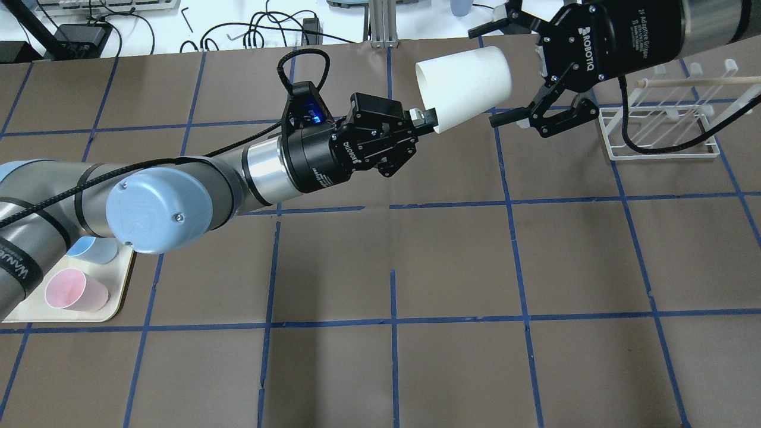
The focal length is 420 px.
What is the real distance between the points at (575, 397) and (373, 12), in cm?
89.8
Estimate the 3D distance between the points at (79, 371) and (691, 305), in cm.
114.6
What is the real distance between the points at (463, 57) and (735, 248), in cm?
75.7
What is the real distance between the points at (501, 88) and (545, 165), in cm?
54.3
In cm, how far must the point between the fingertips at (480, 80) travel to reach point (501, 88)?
2.6
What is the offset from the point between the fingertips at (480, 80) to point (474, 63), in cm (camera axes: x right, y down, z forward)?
-1.1, -1.0, -2.2
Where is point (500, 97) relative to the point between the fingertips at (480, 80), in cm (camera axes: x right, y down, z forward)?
1.7, 2.0, -1.1
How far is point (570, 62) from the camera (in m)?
0.400
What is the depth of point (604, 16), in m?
0.367
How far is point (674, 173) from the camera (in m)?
0.876
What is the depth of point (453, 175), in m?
0.906
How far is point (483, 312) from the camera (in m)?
0.782
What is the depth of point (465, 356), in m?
0.751
